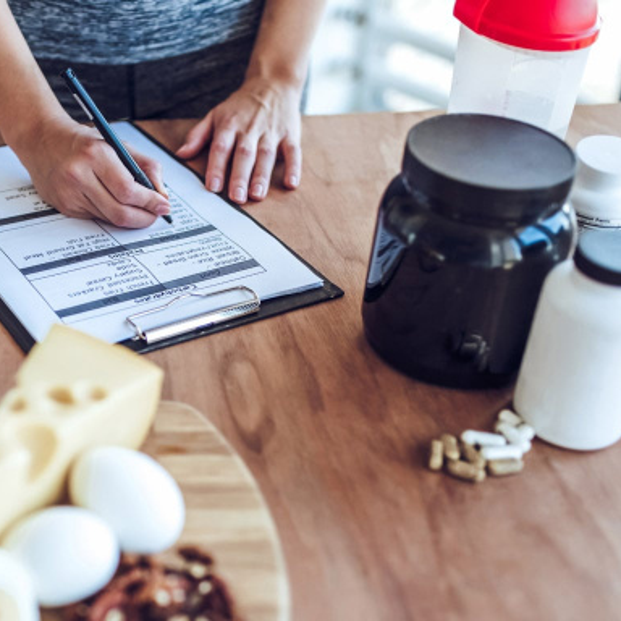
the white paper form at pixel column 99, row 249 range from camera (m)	1.063
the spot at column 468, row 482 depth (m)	0.854
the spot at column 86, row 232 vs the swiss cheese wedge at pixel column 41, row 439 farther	spot at column 86, row 232
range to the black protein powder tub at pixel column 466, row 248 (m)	0.851
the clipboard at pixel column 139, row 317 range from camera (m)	0.973
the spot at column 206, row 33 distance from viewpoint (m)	1.359
